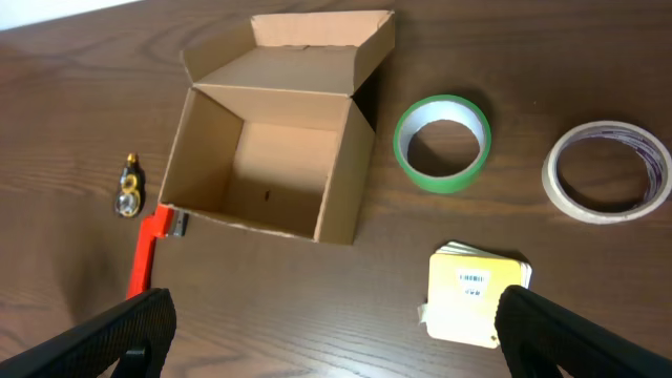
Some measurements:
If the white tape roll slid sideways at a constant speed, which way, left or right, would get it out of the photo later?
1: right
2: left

2

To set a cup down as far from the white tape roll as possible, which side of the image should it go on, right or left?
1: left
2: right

1

